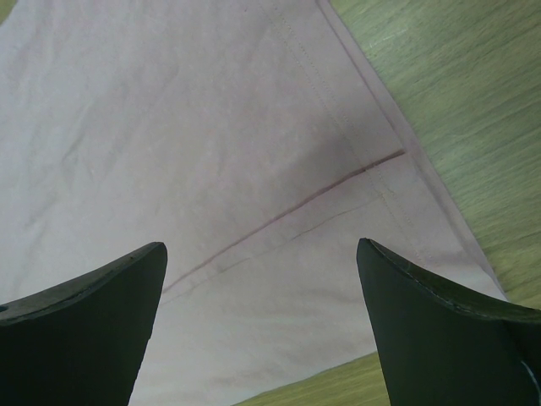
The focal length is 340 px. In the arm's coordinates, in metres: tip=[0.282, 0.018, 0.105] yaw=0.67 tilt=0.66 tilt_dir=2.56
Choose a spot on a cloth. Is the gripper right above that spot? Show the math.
Cloth: pixel (218, 130)
Where the gripper would land: (292, 205)
Offset right in the image ≈ -0.049 m
Offset up in the image ≈ 0.049 m
Image right, in the arm's axes = (cos(yaw), sin(yaw)) = (cos(0.67), sin(0.67)) = (0.784, 0.621)
Image up, in the arm's axes = (-sin(yaw), cos(yaw)) = (-0.621, 0.784)
Move = offset right * image right + offset up * image up = -0.049 * (0.784, 0.621) + 0.049 * (-0.621, 0.784) = (-0.069, 0.008) m
New position = tip + move = (0.282, 0.018) + (-0.069, 0.008) = (0.213, 0.026) m
Distance to move = sqrt((-0.069)^2 + 0.008^2) = 0.069 m
Lined up (within 0.02 m)? 0.069 >= 0.02, so no
